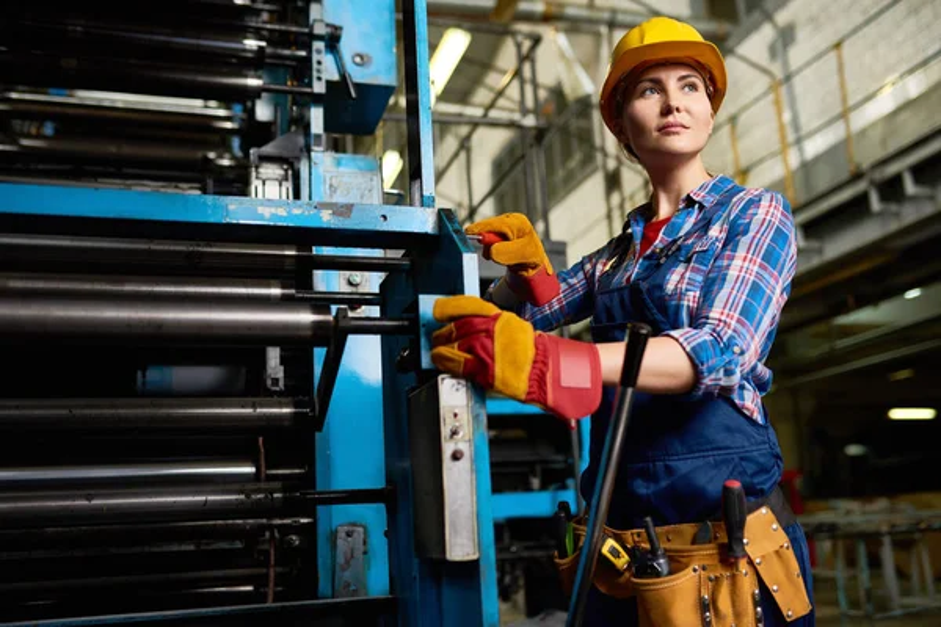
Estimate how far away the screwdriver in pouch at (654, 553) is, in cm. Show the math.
Endpoints: (648, 516), (648, 577)
True size ~ 9.9 cm
Size in the image = 577 - 516 = 61 px
Focal length ~ 810 px
Depth = focal length * true size / size in the image = 810 * 9.9 / 61 = 131.5 cm
